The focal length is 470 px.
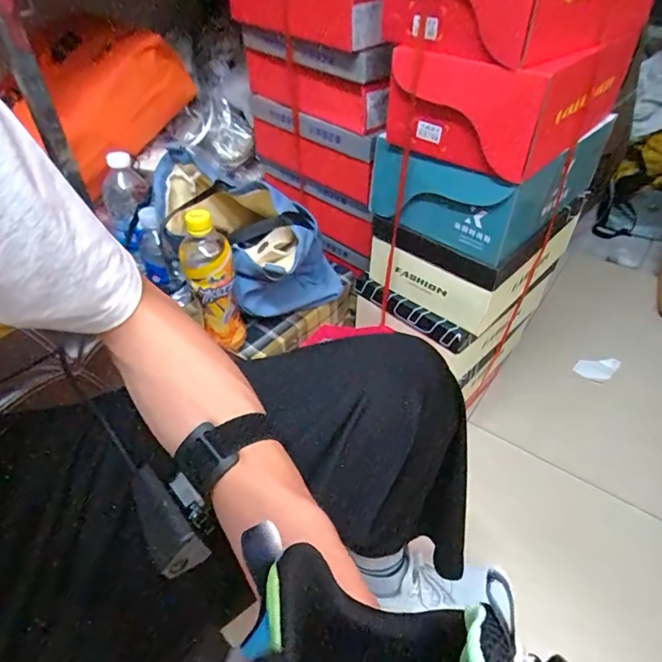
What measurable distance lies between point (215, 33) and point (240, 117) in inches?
6.86

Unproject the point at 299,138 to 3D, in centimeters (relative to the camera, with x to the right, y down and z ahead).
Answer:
(-5.6, -34.0, 83.4)

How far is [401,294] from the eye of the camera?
29.53 inches

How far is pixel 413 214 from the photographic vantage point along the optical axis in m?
0.663

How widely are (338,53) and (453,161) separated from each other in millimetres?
265

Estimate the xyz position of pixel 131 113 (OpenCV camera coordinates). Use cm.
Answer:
(-37.6, -40.9, 88.7)

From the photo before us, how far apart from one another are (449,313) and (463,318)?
1.03 inches

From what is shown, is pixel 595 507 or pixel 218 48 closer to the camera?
pixel 595 507

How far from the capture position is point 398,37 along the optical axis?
0.564m

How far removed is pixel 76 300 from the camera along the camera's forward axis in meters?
0.299

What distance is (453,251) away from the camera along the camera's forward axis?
25.67 inches

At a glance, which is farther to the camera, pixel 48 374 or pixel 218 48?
pixel 218 48

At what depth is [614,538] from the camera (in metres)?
0.818

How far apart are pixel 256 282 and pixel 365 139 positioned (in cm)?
27.2

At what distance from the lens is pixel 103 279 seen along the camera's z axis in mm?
308

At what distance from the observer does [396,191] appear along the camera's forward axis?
0.668 metres

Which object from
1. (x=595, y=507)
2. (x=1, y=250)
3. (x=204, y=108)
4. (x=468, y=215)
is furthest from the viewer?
(x=204, y=108)

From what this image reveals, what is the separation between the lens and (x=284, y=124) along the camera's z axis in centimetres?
84.9

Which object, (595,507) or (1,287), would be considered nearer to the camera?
(1,287)

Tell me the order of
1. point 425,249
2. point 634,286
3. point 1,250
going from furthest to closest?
point 634,286 > point 425,249 > point 1,250

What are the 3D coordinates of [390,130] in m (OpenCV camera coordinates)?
(0.078, -0.264, 0.621)

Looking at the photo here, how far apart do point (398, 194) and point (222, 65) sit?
626 mm

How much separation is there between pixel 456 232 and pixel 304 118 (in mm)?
352
